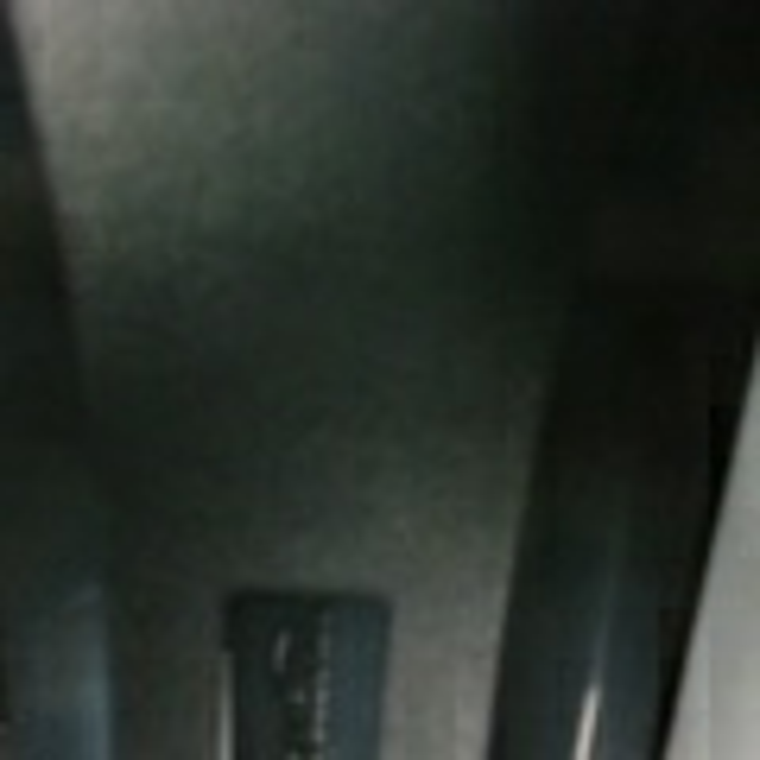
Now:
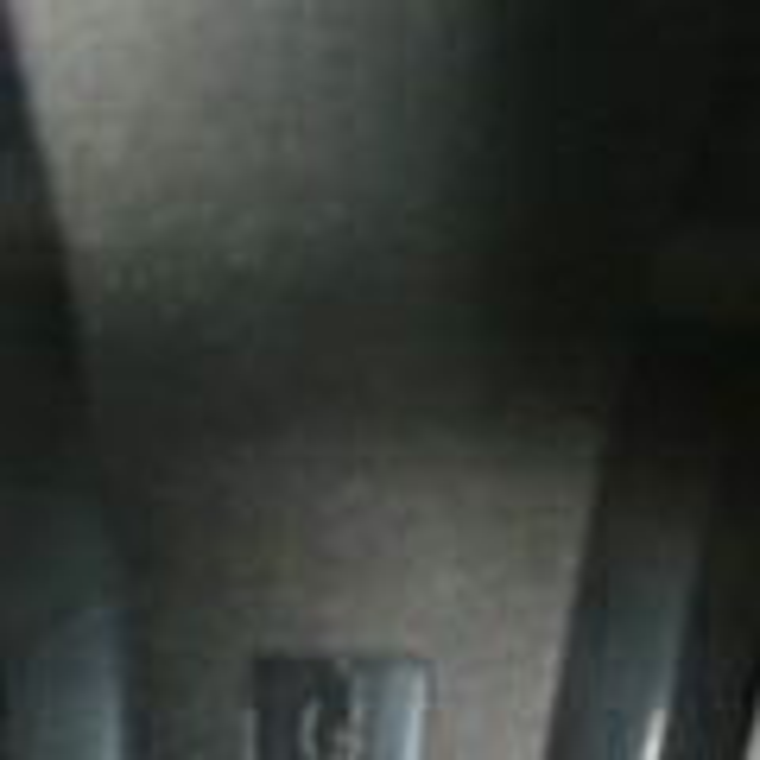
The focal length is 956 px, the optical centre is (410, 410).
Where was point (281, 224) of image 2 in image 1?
[258, 191]
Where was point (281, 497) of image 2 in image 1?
[256, 441]
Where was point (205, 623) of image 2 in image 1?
[186, 558]
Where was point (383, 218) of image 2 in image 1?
[348, 187]
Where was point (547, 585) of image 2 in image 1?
[497, 528]
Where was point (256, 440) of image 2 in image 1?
[234, 388]
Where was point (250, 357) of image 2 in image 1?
[229, 312]
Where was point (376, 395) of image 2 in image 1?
[343, 349]
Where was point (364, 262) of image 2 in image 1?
[331, 227]
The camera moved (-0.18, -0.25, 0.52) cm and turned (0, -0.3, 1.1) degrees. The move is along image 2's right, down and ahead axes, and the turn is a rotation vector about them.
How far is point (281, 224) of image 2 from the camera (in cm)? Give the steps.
Match in image 1: (258, 191)
Lens distortion: small
Corrected for the turn = (258, 191) rotated by (0, 0.3, -1.1) degrees = (259, 194)
Parallax in y = 194 - 224 = -30 px
Pixels from centre = 194 - 410 = -216 px
Depth = (focal length * move down - pixels from centre * move ahead) / parallax = (956 * (-0.25) - (-216) * 0.52) / (-30) = (-239 - (-112.32)) / (-30) = -126.68 / (-30) = 4.2 cm
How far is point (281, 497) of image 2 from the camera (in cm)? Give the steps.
Match in image 1: (256, 441)
Lens distortion: small
Corrected for the turn = (256, 441) rotated by (0, 0.3, -1.1) degrees = (262, 444)
Parallax in y = 444 - 497 = -53 px
Pixels from centre = 444 - 410 = 34 px
Depth = (focal length * move down - pixels from centre * move ahead) / parallax = (956 * (-0.25) - 34 * 0.52) / (-53) = (-239 - 17.68) / (-53) = -256.68 / (-53) = 4.8 cm
